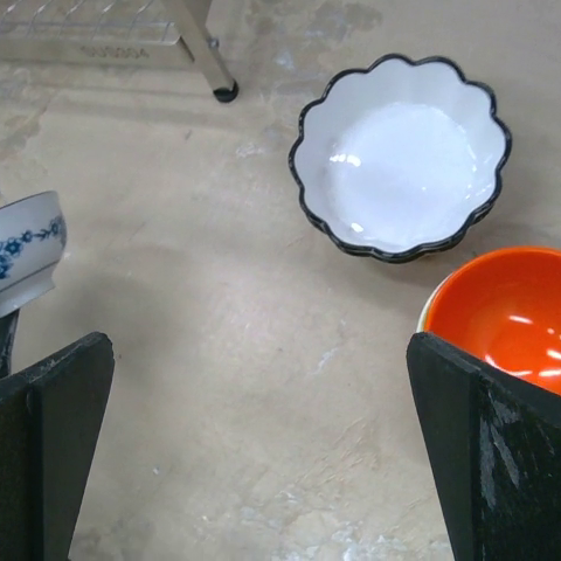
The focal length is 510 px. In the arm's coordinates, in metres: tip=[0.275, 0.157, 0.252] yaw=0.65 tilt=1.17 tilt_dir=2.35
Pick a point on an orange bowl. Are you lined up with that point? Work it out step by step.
Orange bowl: pixel (533, 310)
Going straight down, the gripper lands at: (361, 389)
Offset right in the image ≈ 0.111 m
Offset up in the image ≈ 0.041 m
Image right, in the arm's axes = (cos(yaw), sin(yaw)) = (cos(0.65), sin(0.65)) = (0.796, 0.605)
Image up, in the arm's axes = (-sin(yaw), cos(yaw)) = (-0.605, 0.796)
Move = offset right × image right + offset up × image up = 0.111 × (0.796, 0.605) + 0.041 × (-0.605, 0.796) = (0.064, 0.100) m
Target = tip + move = (0.275, 0.157) + (0.064, 0.100) = (0.339, 0.257) m
Distance to move = √(0.064² + 0.100²) = 0.119 m
Lined up (within 0.02 m)? 0.119 ≥ 0.02, so no
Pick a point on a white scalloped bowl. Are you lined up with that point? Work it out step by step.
White scalloped bowl: pixel (402, 146)
Going straight down, the gripper lands at: (361, 389)
Offset right in the image ≈ 0.042 m
Offset up in the image ≈ 0.171 m
Image right, in the arm's axes = (cos(yaw), sin(yaw)) = (cos(0.65), sin(0.65)) = (0.796, 0.605)
Image up, in the arm's axes = (-sin(yaw), cos(yaw)) = (-0.605, 0.796)
Move = offset right × image right + offset up × image up = 0.042 × (0.796, 0.605) + 0.171 × (-0.605, 0.796) = (-0.070, 0.162) m
Target = tip + move = (0.275, 0.157) + (-0.070, 0.162) = (0.205, 0.319) m
Distance to move = √((-0.070)² + 0.162²) = 0.176 m
Lined up (within 0.02 m)? 0.176 ≥ 0.02, so no
